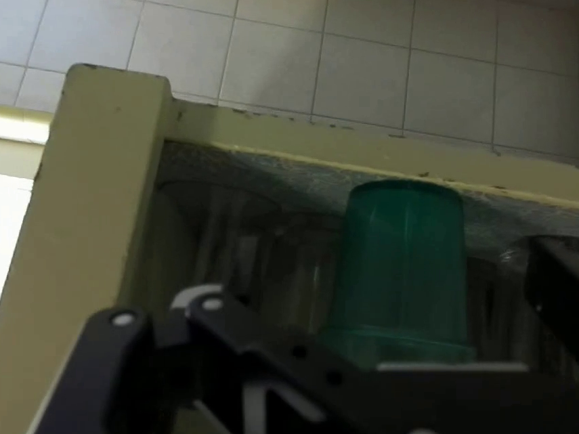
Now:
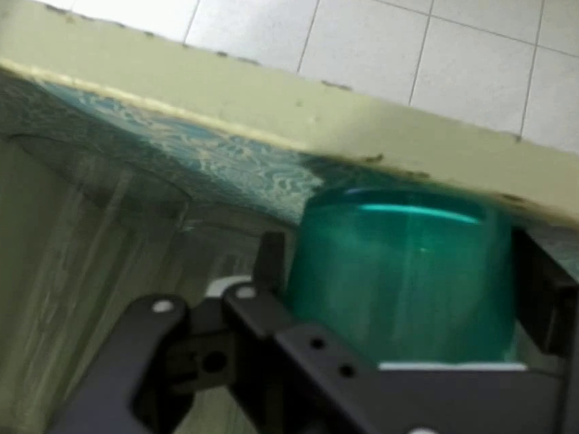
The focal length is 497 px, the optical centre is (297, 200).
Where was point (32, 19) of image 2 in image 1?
[227, 118]
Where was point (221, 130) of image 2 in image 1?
[337, 168]
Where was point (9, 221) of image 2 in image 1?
[160, 241]
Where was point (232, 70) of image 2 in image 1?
[340, 134]
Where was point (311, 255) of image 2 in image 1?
moved
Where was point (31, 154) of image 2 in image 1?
[169, 193]
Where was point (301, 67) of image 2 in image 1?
[314, 100]
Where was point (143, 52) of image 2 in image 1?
[290, 130]
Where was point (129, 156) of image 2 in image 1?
[256, 187]
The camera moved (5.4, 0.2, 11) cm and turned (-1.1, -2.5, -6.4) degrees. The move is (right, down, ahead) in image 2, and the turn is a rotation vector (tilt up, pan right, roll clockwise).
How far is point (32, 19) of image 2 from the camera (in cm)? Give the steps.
Same point in image 1: (227, 118)
Lens distortion: small
Corrected for the turn = (227, 118) rotated by (1.1, 2.5, 6.4) degrees = (259, 103)
Disparity in x = 259 − 32 = 227 px
Pixels from centre = 259 − 297 = -38 px
Depth = (focal length × move right − pixels from centre × move ahead) ÷ disparity = (497 × 5.4 − (-38) × 11) ÷ 227 = (2683.8 − (-418)) ÷ 227 = 3101.8 ÷ 227 = 13.7 cm
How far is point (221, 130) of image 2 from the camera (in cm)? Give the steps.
Same point in image 1: (337, 168)
Lens distortion: small
Corrected for the turn = (337, 168) rotated by (1.1, 2.5, 6.4) degrees = (363, 164)
Disparity in x = 363 − 221 = 142 px
Pixels from centre = 363 − 297 = 66 px
Depth = (focal length × move right − pixels from centre × move ahead) ÷ disparity = (497 × 5.4 − 66 × 11) ÷ 142 = (2683.8 − 726) ÷ 142 = 1957.8 ÷ 142 = 13.8 cm
